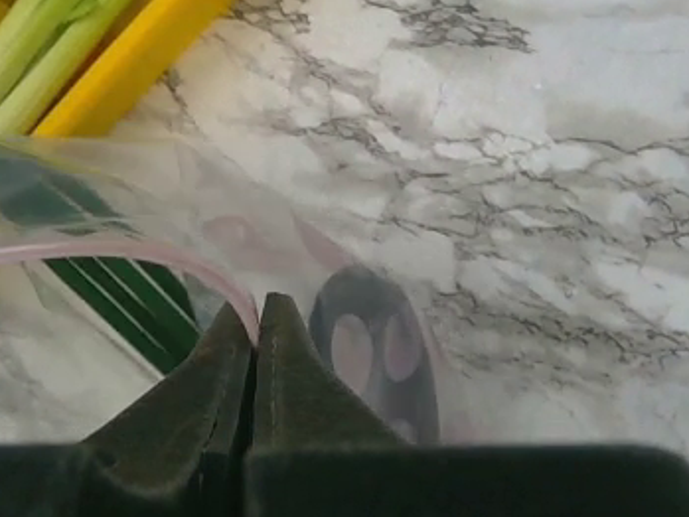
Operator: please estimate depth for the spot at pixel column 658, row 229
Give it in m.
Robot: 0.365 m
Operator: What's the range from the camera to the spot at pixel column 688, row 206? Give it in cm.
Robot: 36.0 cm
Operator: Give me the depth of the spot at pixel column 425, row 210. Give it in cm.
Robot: 40.5 cm
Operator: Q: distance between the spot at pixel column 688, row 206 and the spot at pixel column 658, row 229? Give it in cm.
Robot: 1.6 cm
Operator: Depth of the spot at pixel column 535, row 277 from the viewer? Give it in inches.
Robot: 15.2 in
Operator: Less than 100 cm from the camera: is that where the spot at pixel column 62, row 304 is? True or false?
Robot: True
